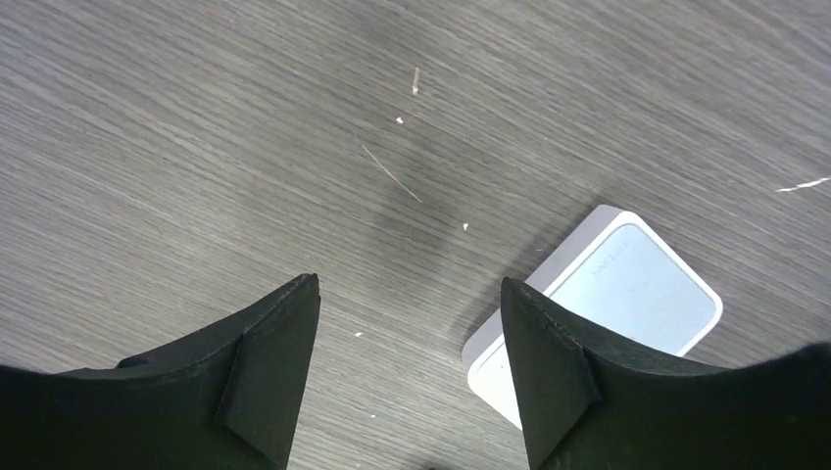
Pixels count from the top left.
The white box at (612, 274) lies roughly 91 millimeters from the fingertips.
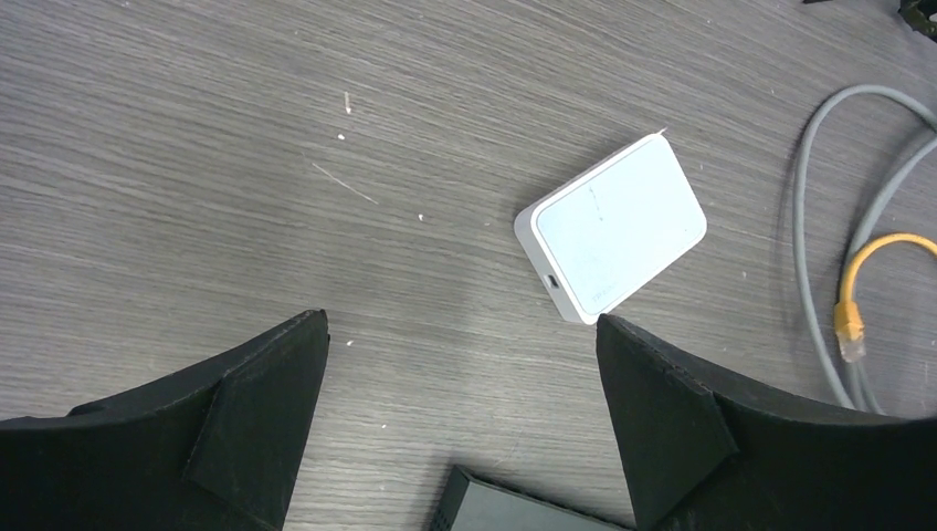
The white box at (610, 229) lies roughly 142 millimeters from the fingertips.
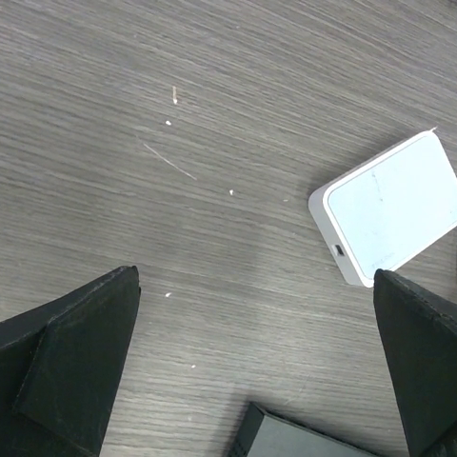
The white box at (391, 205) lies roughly 152 millimeters from the fingertips.
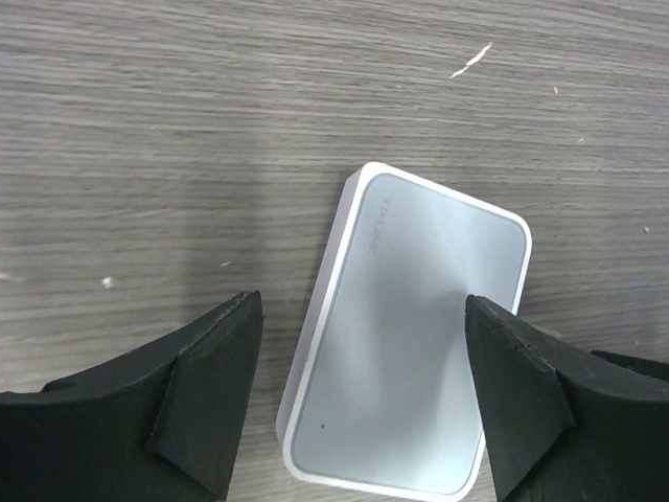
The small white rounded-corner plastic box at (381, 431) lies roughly 40 millimeters from the fingertips.
